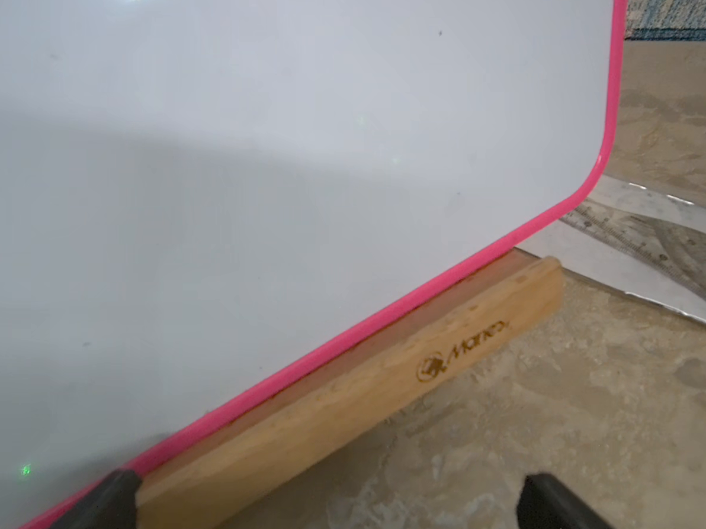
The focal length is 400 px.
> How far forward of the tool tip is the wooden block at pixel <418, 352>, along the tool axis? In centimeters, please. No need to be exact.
3 centimeters.
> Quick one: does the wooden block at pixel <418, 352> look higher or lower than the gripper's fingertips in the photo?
In the photo, the wooden block at pixel <418, 352> appears higher than the gripper's fingertips.
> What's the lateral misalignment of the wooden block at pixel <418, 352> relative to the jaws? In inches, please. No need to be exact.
Right: 1 inch.
